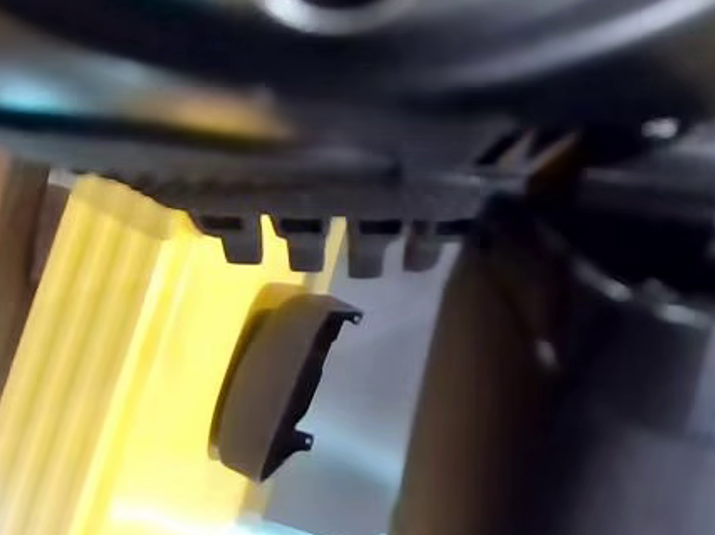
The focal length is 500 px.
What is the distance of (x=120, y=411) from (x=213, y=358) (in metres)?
0.088

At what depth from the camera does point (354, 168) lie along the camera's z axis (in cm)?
5.8

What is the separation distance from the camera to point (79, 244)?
0.180m

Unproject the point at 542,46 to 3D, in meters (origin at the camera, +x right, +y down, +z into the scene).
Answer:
(0.015, -0.018, 0.044)

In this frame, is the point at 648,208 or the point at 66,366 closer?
the point at 648,208

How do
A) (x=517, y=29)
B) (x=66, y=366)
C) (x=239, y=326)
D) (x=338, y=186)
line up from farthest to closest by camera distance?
(x=239, y=326)
(x=66, y=366)
(x=338, y=186)
(x=517, y=29)

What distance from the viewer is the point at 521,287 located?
0.052 metres

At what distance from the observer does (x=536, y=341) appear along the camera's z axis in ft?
0.161

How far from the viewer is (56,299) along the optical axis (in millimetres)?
180

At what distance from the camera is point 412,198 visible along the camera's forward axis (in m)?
0.071

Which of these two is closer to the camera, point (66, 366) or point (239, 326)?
point (66, 366)

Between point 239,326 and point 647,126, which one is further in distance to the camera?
point 239,326

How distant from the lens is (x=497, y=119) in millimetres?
49

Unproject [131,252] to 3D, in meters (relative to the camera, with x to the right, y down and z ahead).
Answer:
(-0.081, -0.005, 0.179)

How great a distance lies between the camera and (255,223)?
4.18 inches

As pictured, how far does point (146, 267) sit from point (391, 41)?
15.5cm

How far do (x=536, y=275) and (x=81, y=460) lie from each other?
0.185m

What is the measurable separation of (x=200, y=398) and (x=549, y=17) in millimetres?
267

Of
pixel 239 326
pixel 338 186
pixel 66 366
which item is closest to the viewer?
pixel 338 186

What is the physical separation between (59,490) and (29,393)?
0.037 m

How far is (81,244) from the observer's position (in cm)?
18.0

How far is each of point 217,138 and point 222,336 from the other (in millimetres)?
238

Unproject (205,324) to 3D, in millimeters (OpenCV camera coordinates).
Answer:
(-74, 28, 242)
